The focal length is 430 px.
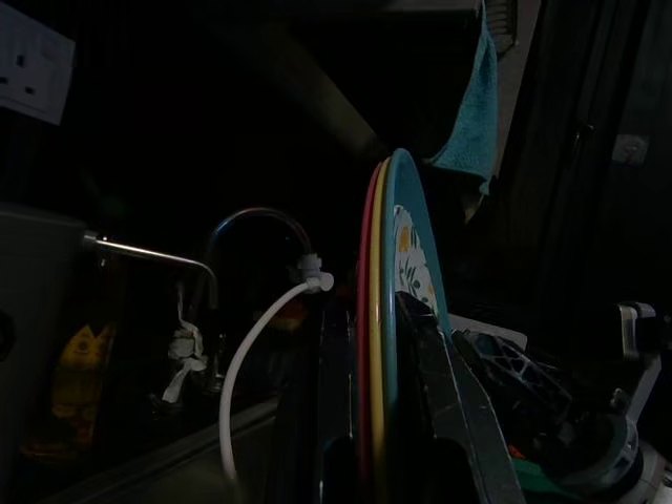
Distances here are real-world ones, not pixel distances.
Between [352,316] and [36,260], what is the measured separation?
0.924ft

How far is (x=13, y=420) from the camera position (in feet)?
0.980

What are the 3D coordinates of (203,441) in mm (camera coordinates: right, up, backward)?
(-184, -258, -572)

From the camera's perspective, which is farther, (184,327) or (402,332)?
(184,327)

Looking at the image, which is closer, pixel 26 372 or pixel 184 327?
pixel 26 372

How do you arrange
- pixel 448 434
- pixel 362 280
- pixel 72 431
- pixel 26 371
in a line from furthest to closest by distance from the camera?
pixel 72 431
pixel 26 371
pixel 362 280
pixel 448 434

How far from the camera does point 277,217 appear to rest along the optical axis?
604 millimetres

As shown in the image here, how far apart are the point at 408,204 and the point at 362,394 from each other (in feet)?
0.408

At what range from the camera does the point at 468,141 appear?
54.4cm

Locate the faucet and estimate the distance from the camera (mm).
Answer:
[252, 211], 586 mm

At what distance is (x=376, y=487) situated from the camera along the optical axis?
2.63 inches

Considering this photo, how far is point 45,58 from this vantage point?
388mm

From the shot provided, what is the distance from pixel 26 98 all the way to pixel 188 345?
322 mm

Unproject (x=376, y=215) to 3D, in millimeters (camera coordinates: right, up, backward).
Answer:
(9, 8, -102)

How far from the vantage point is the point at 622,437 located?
0.787ft

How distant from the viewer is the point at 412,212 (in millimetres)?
193

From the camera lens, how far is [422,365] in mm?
74

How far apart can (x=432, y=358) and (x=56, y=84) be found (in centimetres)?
46.6
